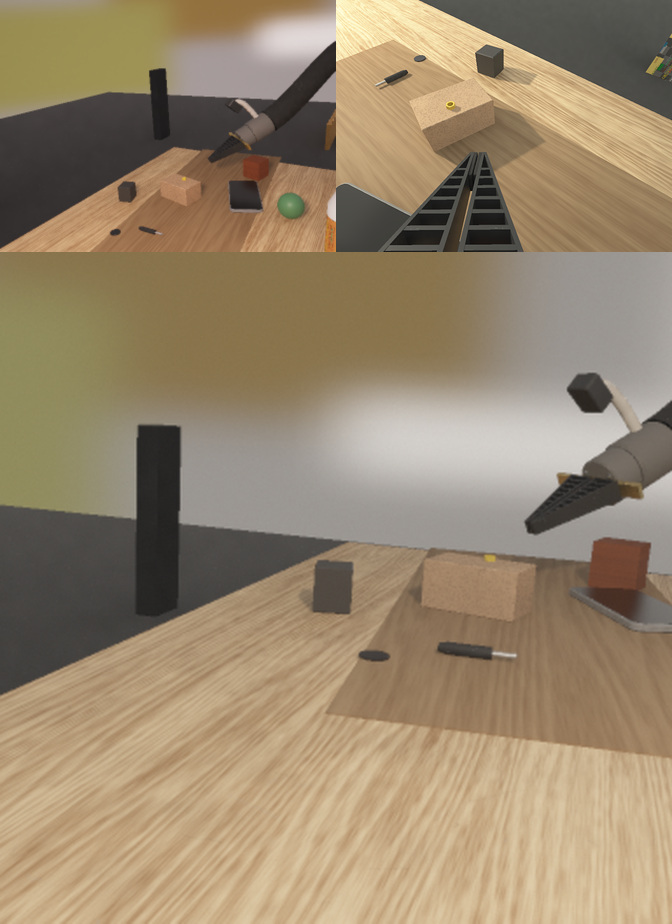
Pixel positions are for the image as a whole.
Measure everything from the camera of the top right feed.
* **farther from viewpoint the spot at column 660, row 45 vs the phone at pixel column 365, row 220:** The spot at column 660, row 45
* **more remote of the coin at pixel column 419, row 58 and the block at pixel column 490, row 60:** The coin
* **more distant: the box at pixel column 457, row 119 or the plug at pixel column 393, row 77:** The plug
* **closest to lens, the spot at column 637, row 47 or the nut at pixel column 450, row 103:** The nut at pixel column 450, row 103
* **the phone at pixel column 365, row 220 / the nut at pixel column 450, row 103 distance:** 0.143 meters
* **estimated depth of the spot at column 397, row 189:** 0.201 meters
